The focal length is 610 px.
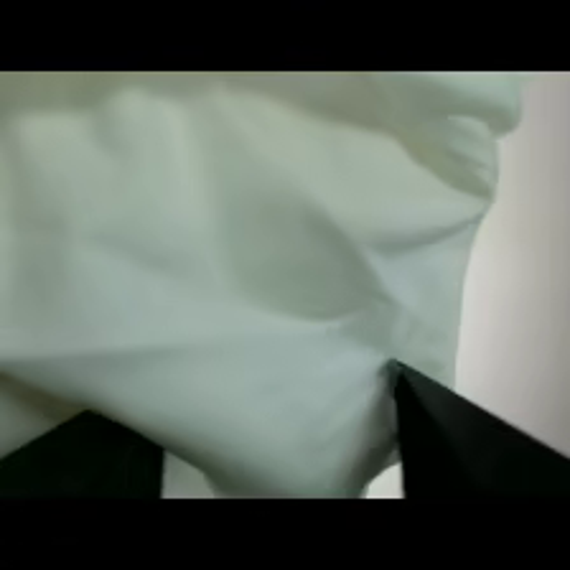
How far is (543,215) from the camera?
0.226 metres

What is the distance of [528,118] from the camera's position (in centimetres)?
22.5

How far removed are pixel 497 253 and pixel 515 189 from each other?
0.080 feet

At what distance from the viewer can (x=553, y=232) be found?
0.227 meters

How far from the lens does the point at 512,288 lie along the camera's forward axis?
0.223 meters

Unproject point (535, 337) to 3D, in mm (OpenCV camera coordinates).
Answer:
(99, 15, 224)

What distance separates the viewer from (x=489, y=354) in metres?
0.221

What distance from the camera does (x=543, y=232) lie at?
22.6cm

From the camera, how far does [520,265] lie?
22.4 centimetres

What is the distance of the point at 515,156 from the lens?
8.80 inches

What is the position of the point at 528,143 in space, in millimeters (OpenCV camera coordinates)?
(96, -56, 225)

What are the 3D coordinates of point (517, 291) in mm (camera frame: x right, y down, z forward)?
(92, -1, 223)

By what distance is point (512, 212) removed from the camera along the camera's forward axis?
0.223 metres
